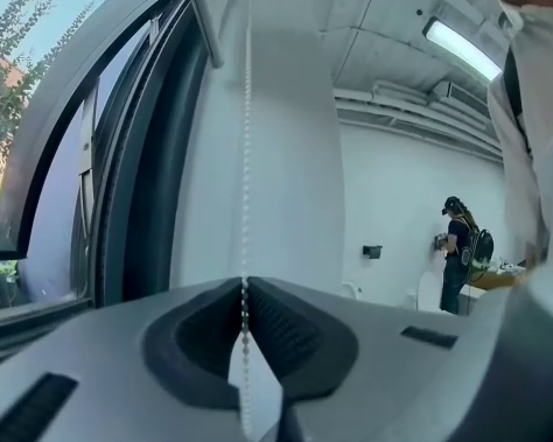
**Question:** Say how far the spot at pixel x=217, y=241 is from the spot at pixel x=188, y=179.
[A] 17 cm
[B] 10 cm
[C] 6 cm
[D] 3 cm
**Answer:** B

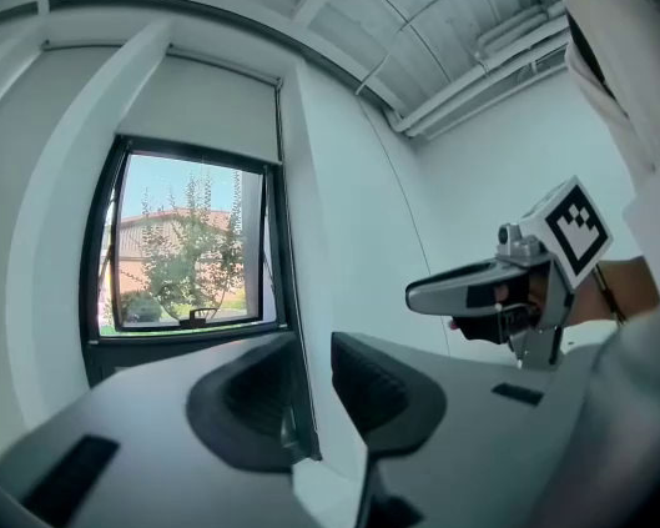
**Question:** Say how far the blind near x=218, y=99 is from the spot at pixel x=414, y=241.
[A] 68 cm
[B] 133 cm
**Answer:** B

